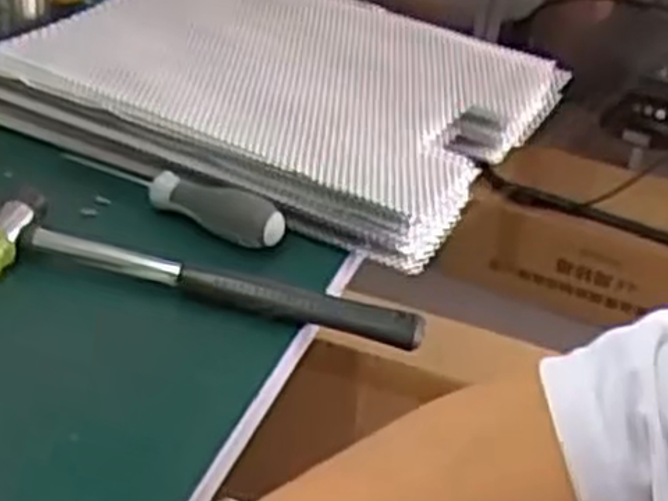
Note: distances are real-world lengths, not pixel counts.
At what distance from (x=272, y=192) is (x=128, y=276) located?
3.99 inches

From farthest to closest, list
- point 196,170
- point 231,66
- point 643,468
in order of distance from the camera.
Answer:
point 231,66 > point 196,170 > point 643,468

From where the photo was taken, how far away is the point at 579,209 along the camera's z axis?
5.838ft

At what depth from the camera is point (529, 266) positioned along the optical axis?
5.881 ft

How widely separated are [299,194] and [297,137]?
4.27 inches

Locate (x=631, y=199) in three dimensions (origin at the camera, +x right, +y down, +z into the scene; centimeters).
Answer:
(51.8, -8.9, 179.8)

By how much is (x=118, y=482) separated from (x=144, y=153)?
0.810 ft

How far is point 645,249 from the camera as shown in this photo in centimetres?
174.2

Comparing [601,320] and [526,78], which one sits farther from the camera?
[601,320]

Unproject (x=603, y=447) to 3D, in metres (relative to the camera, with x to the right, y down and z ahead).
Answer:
(0.085, 0.062, 0.326)

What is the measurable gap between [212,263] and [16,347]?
11.4 cm

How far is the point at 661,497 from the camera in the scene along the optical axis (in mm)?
317

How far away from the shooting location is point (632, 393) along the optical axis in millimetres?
326

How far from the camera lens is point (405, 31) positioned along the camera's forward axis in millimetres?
801

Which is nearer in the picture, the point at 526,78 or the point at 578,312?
the point at 526,78

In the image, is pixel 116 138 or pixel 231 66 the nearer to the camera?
pixel 116 138

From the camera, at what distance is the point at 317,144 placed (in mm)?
693

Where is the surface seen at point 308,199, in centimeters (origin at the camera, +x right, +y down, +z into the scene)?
(-1.5, -3.0, 59.5)

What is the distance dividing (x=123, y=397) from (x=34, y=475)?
67 mm

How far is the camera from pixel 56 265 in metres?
0.56

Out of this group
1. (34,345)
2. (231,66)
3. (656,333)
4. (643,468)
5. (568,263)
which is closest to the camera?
(643,468)

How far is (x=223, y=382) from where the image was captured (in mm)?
514

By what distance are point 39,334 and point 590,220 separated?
4.451 feet
